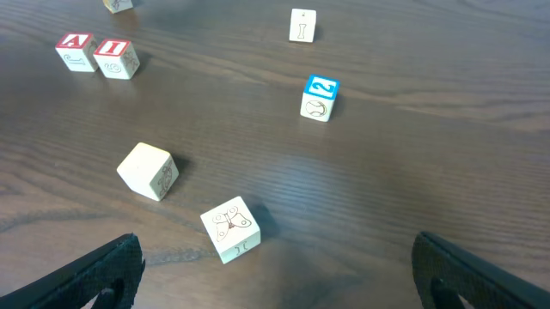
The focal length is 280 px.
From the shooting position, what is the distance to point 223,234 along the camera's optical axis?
180mm

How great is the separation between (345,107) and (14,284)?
30.1cm

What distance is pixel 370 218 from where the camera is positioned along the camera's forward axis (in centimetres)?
21.8

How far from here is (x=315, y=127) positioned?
10.70 inches

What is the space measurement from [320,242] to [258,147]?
0.100 m

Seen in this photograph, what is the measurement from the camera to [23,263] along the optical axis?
7.55 inches

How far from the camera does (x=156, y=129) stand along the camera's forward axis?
266 mm

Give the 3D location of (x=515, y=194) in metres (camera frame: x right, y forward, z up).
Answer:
(0.206, 0.234, -0.035)

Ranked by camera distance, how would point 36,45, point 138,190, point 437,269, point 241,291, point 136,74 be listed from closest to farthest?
1. point 437,269
2. point 241,291
3. point 138,190
4. point 136,74
5. point 36,45

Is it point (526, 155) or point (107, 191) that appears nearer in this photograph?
point (107, 191)

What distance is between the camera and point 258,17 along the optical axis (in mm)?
390

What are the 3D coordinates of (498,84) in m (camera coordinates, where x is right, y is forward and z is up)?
(0.260, 0.318, 0.079)

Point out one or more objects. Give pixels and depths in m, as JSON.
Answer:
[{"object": "white butterfly block", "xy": [229, 227], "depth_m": 0.182}, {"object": "pale yellow block", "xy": [148, 170], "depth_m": 0.202}]

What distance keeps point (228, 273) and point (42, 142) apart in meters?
0.211

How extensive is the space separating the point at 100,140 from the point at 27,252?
0.339 ft

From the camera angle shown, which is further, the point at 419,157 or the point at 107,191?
the point at 419,157

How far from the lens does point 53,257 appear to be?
194mm

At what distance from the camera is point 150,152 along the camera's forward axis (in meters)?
0.211
